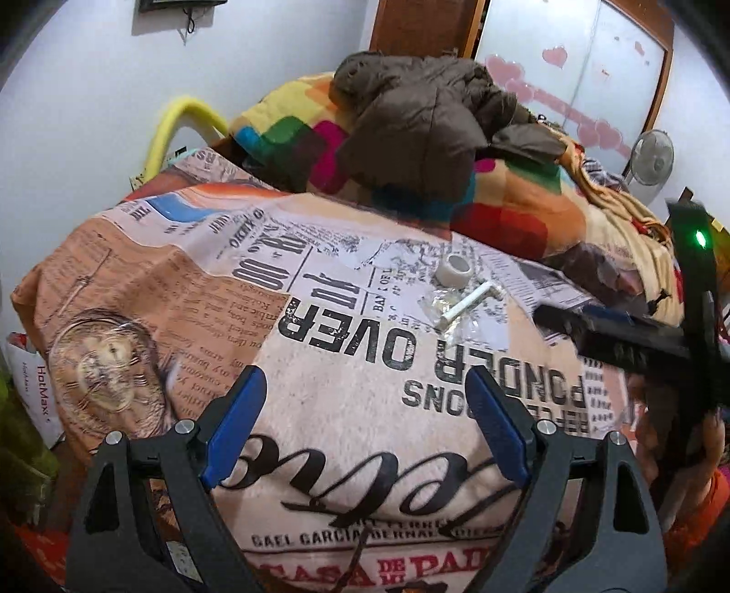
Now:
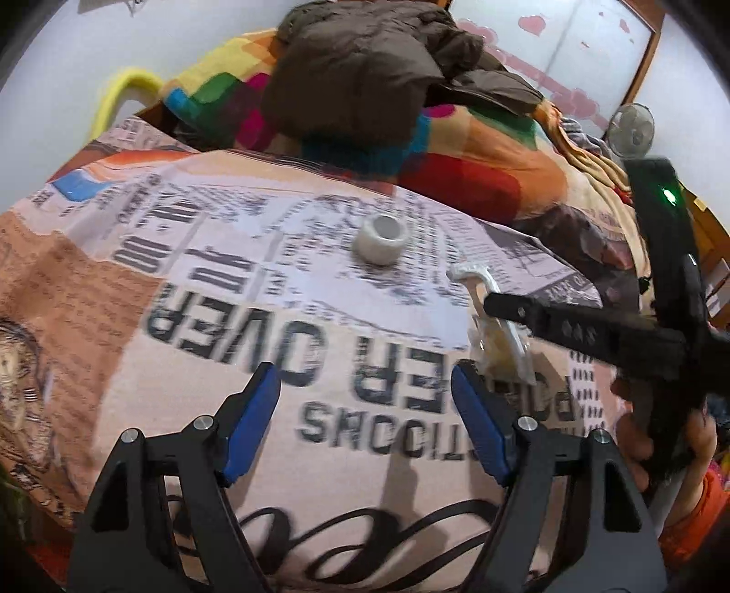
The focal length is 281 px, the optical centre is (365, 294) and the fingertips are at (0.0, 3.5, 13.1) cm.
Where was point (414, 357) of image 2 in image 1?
[473, 355]
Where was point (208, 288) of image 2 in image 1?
[327, 304]
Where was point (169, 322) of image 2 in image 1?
[297, 326]
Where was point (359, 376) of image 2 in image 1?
[439, 365]
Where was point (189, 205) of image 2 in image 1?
[294, 238]
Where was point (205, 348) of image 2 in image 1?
[331, 344]
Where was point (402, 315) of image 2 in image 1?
[465, 327]
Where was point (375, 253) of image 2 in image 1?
[452, 282]
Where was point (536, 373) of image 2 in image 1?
[557, 371]
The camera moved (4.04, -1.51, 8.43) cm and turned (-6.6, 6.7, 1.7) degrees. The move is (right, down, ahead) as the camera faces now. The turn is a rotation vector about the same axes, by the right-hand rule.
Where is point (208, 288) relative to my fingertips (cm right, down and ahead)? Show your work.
In image 1: (327, 304)
Lens distortion: too large to triangulate
Depth: about 16.7 cm
Right of the camera: about -10.6 cm
Down from the camera: about -0.4 cm
From the fingertips = (right, down, depth) - fingertips = (-10.6, -0.4, 16.7) - (0.0, 3.5, 13.1) = (-10.6, -3.9, 3.6) cm
Would closing now pinch that exact spot? no
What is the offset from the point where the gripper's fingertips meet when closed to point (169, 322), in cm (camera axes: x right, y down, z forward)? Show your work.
In image 1: (297, 326)
Lens distortion: too large to triangulate
Depth: about 14.5 cm
Right of the camera: about -12.5 cm
Down from the camera: about 1.8 cm
From the fingertips = (right, down, depth) - fingertips = (-12.5, 1.8, 14.5) - (0.0, 3.5, 13.1) = (-12.5, -1.7, 1.4) cm
Would closing now pinch that exact spot? no
